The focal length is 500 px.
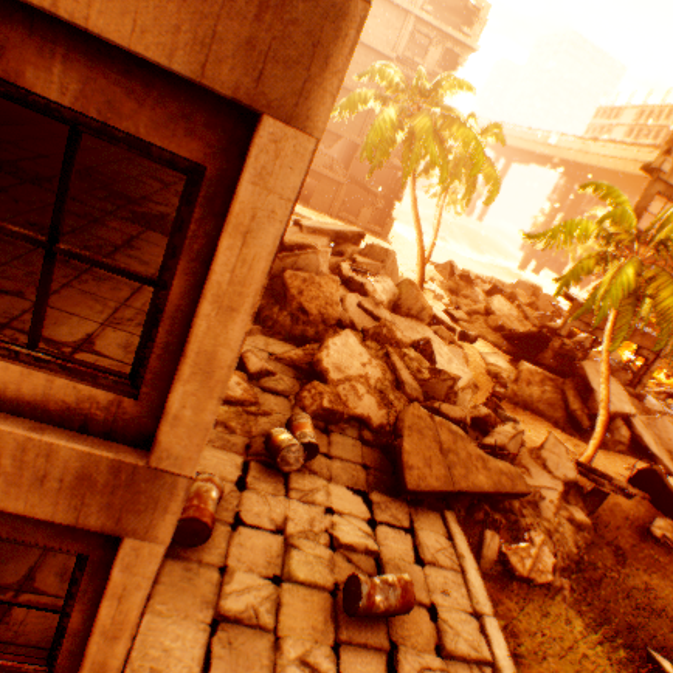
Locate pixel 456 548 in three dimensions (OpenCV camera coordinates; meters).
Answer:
(2.30, 4.02, 9.12)

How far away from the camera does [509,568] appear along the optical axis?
9.24 metres

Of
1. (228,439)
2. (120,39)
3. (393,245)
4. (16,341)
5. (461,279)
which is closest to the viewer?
(120,39)

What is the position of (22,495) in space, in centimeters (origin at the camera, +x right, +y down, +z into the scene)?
(-207, 107, 348)

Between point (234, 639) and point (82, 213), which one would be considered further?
point (82, 213)

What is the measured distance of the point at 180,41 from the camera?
2465mm

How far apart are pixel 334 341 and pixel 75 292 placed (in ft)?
27.1

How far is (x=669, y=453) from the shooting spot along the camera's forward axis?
1896 centimetres

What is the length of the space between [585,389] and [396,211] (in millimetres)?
61417

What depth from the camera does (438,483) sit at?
1000cm

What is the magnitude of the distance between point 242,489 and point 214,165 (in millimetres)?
6821

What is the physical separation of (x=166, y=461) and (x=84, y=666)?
222cm

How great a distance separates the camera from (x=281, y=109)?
259 centimetres

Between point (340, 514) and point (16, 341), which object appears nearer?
point (16, 341)

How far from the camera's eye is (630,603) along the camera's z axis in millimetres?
11107

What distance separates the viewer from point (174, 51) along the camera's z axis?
248 centimetres

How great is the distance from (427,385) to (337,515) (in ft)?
19.1

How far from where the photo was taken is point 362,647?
6676mm

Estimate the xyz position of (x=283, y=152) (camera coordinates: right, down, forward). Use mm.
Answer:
(-270, -963, 2676)

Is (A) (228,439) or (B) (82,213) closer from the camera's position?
(B) (82,213)

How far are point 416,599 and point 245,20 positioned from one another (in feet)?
26.0

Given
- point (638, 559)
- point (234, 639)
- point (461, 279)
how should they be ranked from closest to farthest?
point (234, 639) < point (638, 559) < point (461, 279)

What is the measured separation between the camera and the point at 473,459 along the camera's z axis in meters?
11.0
